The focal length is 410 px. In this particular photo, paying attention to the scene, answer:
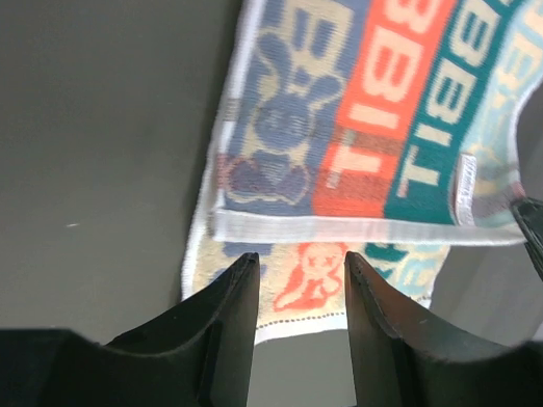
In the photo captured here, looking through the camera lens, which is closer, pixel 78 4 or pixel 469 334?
pixel 469 334

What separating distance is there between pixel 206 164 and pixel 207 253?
1.87 inches

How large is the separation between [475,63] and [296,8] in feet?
0.482

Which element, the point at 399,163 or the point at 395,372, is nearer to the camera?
the point at 395,372

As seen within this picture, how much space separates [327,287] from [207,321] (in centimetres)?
20.5

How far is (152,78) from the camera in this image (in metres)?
0.170

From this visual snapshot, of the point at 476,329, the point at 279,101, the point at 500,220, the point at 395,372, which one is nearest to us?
the point at 395,372

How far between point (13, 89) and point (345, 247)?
20.1 centimetres

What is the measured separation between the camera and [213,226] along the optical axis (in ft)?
0.648

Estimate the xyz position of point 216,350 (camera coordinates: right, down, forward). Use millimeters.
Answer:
(-10, 28, 78)

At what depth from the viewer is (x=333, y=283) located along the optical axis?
0.282 meters

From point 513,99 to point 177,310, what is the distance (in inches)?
12.35

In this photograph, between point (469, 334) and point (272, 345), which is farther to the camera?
point (272, 345)

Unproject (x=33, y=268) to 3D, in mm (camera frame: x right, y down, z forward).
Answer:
(-100, 27, 176)

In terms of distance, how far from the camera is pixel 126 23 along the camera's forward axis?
0.157 m

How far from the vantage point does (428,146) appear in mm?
268

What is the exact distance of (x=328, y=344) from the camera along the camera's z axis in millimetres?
317

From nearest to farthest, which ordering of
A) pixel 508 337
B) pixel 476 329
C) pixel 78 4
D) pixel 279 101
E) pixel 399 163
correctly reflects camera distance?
pixel 78 4, pixel 279 101, pixel 399 163, pixel 476 329, pixel 508 337

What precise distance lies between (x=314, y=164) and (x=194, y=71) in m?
0.082

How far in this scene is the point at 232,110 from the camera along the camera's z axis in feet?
0.611

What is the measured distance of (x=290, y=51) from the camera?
7.41 inches

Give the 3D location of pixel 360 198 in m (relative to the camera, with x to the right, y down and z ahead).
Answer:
(0.057, -0.003, 0.255)

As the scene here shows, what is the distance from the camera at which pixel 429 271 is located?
344 mm
